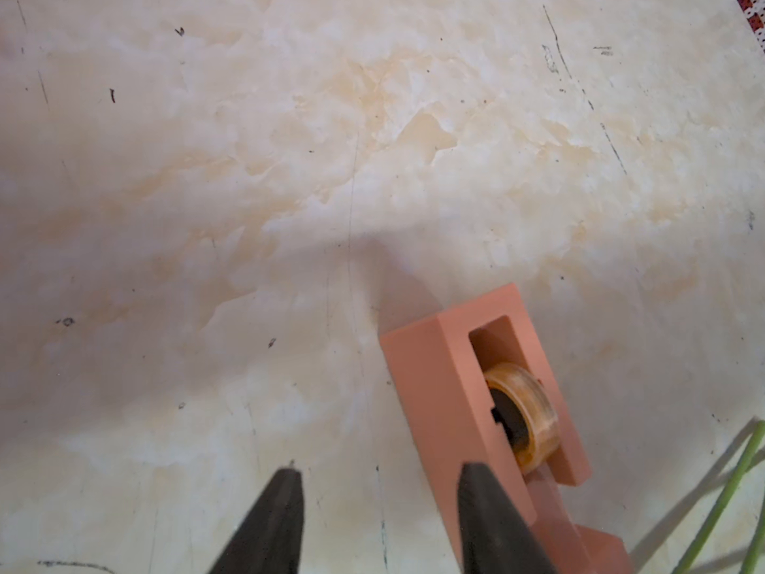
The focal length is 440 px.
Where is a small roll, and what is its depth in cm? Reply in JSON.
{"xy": [522, 405], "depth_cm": 16.4}
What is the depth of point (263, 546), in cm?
7.0
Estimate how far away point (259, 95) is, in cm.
23.0
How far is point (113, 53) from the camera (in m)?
0.206
